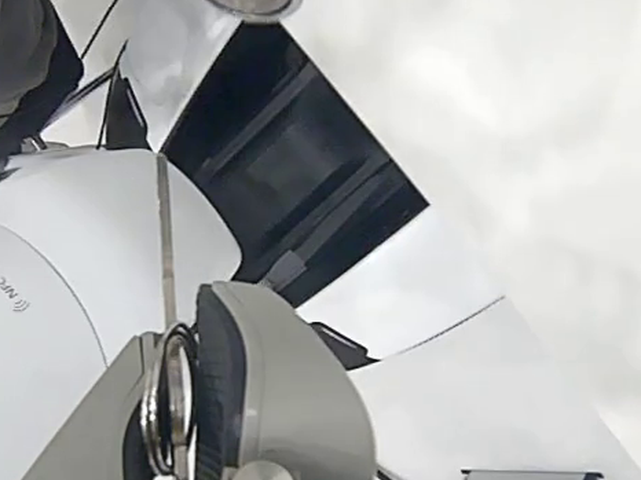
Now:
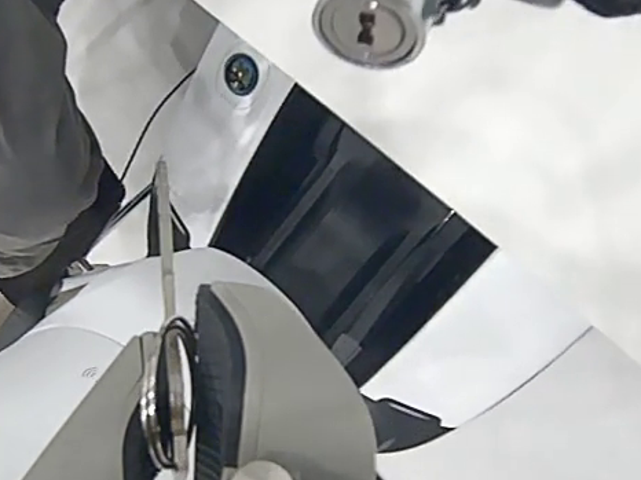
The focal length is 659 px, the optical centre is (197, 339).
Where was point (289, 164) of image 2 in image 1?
[257, 68]
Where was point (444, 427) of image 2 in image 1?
[370, 357]
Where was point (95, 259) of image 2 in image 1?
[51, 137]
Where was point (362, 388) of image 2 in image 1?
[298, 309]
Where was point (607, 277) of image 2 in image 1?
[527, 248]
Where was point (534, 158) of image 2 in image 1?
[477, 114]
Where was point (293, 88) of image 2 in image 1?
out of view
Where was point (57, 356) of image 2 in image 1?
out of view
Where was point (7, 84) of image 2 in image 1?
out of view
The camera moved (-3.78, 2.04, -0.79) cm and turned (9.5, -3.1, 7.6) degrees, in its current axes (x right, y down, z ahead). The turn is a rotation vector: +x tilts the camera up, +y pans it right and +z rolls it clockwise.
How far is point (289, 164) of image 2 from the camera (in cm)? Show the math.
In image 1: (257, 68)
Lens distortion: small
Without the rotation = (257, 68) rotated by (-9.5, 3.1, -7.6) degrees = (261, 180)
Parallax in x = 261 − 289 = -28 px
Pixels from centre = 261 − 197 = 64 px
Depth = (focal length × move right − pixels from centre × move ahead) ÷ parallax = (659 × (-3.78) − 64 × (-0.79)) ÷ (-28) = (-2491.02 − (-50.56)) ÷ (-28) = -2440.46 ÷ (-28) = 87.2 cm
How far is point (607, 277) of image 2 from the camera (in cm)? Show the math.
In image 1: (527, 248)
Lens distortion: too large to triangulate
Estimated depth ≈ 40.1 cm
